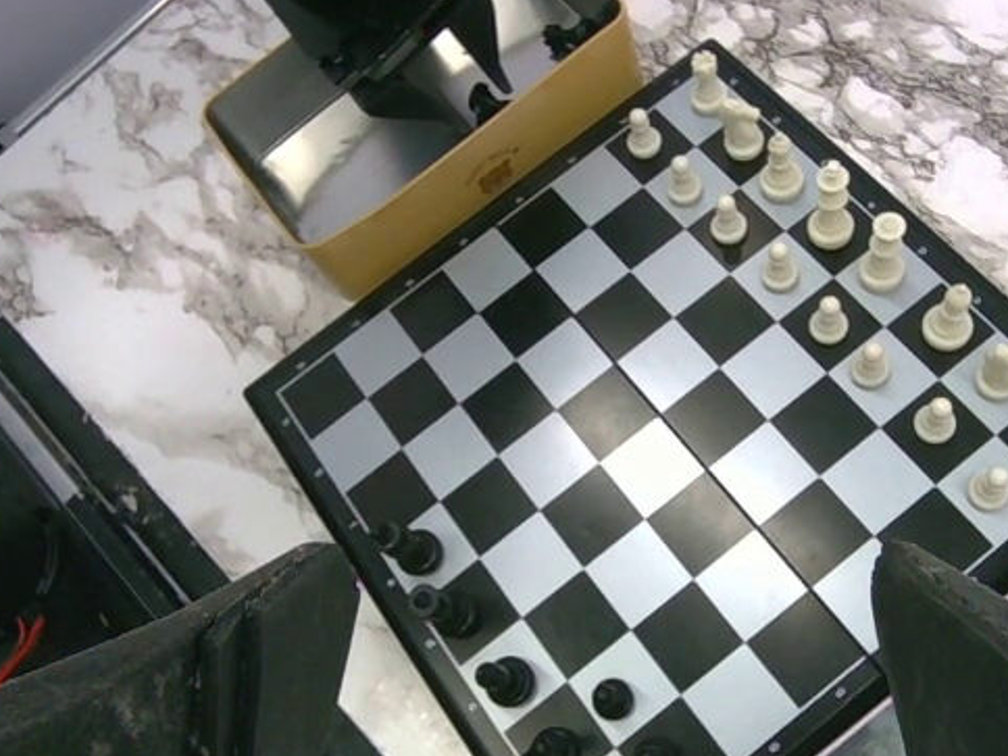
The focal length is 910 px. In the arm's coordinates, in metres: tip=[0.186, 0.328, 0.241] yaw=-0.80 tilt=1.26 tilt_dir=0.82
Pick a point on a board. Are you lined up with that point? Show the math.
Board: pixel (571, 402)
Going straight down, the gripper lands at: (717, 705)
Error right in the picture ≈ -0.057 m
Error up in the picture ≈ 0.126 m
Picture right, in the arm's axes = (cos(yaw), sin(yaw)) = (cos(-0.80), sin(-0.80)) = (0.697, -0.717)
Picture up, in the arm's axes = (-sin(yaw), cos(yaw)) = (0.717, 0.697)
Move = error right * picture right + error up * picture up = -0.057 * (0.697, -0.717) + 0.126 * (0.717, 0.697) = (0.051, 0.129) m
Target = tip + move = (0.186, 0.328) + (0.051, 0.129) = (0.237, 0.457) m
Distance to move = sqrt(0.051^2 + 0.129^2) = 0.139 m
Lined up (within 0.02 m)? 0.139 >= 0.02, so no
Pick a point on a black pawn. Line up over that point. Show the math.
Black pawn: pixel (411, 546)
Going straight down, the gripper lands at: (717, 705)
Error right in the picture ≈ -0.122 m
Error up in the picture ≈ 0.064 m
Picture right, in the arm's axes = (cos(yaw), sin(yaw)) = (cos(-0.80), sin(-0.80)) = (0.697, -0.717)
Picture up, in the arm's axes = (-sin(yaw), cos(yaw)) = (0.717, 0.697)
Move = error right * picture right + error up * picture up = -0.122 * (0.697, -0.717) + 0.064 * (0.717, 0.697) = (-0.039, 0.132) m
Target = tip + move = (0.186, 0.328) + (-0.039, 0.132) = (0.147, 0.460) m
Distance to move = sqrt((-0.039)^2 + 0.132^2) = 0.138 m
Lined up to begin with (within 0.02 m)? 0.138 >= 0.02, so no
